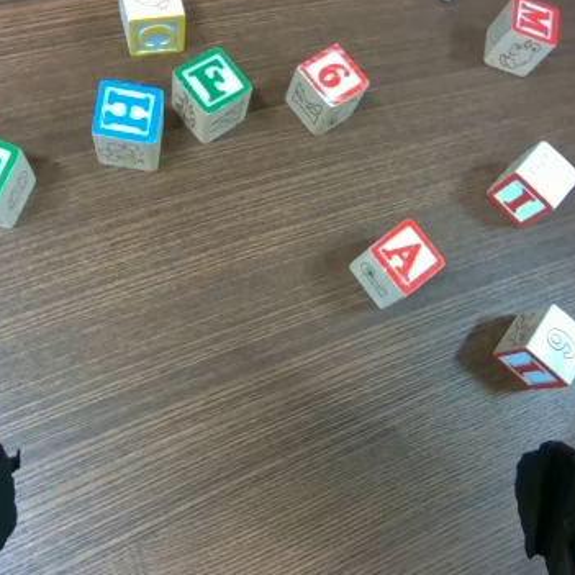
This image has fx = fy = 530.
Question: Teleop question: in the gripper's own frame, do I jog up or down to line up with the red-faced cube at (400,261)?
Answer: down

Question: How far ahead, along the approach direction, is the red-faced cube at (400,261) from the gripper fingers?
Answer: about 16.2cm

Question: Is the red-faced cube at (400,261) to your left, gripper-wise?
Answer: no

